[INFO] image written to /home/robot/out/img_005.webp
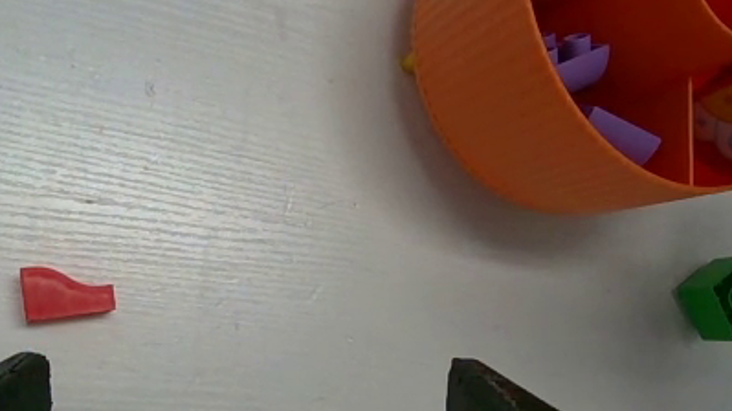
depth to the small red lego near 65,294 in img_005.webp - 26 centimeters.
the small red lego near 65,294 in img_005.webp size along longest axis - 3 centimeters.
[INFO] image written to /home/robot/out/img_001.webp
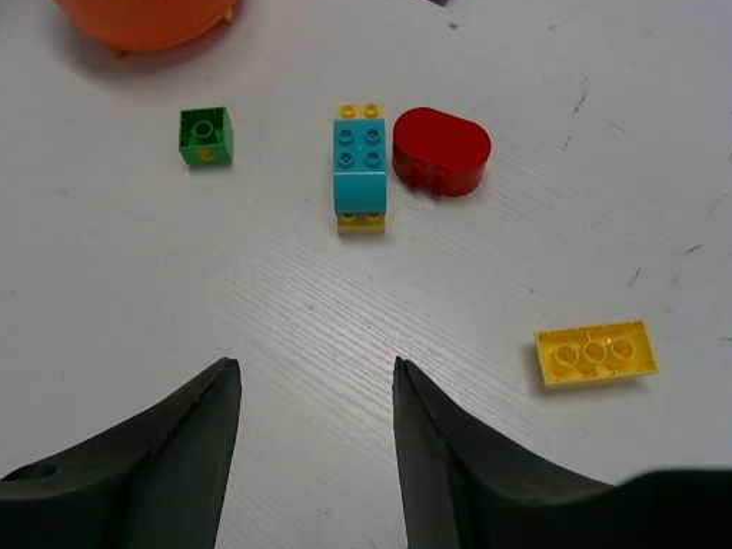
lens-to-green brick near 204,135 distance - 39 centimeters.
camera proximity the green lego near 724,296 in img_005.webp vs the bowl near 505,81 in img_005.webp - The bowl.
